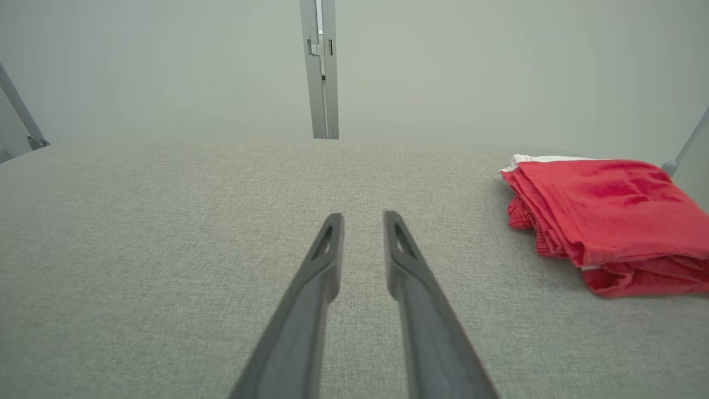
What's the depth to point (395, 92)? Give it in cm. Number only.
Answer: 71.4
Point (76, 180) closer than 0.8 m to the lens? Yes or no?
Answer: yes
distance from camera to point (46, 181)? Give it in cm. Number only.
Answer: 35.9
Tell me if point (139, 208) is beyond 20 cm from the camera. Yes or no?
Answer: yes
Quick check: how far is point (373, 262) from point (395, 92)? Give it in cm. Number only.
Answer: 59.0
